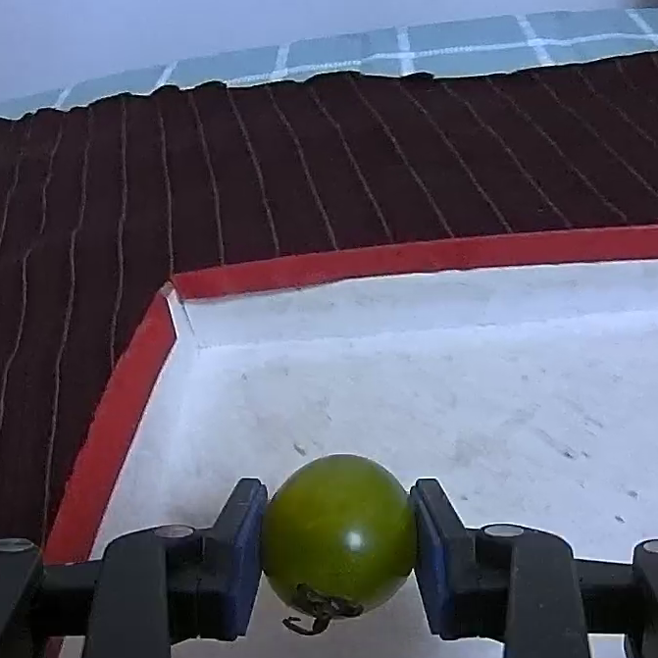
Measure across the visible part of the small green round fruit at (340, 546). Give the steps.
True span ≈ 3.0 cm
Opposite edges: (306, 464), (368, 610)
Span in pixels = √((368 - 306)² + (610 - 464)²) = 159 px
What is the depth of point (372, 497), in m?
0.129
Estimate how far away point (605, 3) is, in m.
0.702
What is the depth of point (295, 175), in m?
0.367
